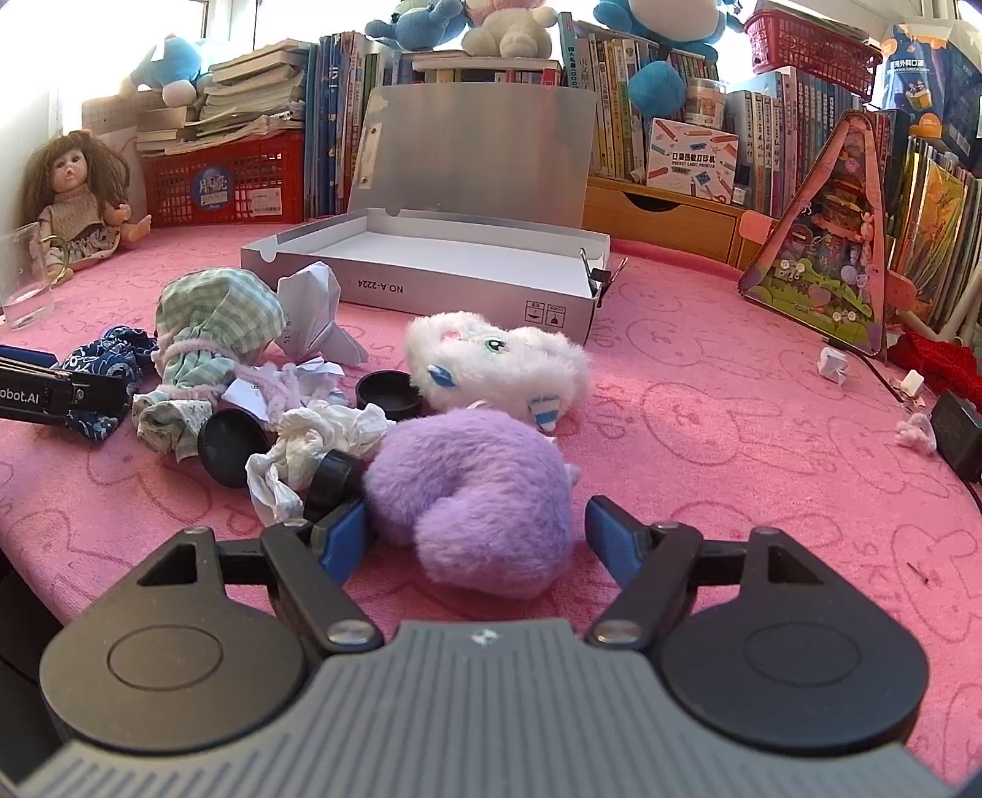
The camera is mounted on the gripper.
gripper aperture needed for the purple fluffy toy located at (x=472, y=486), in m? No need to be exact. 0.07 meters
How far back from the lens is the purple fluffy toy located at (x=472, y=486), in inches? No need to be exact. 6 inches
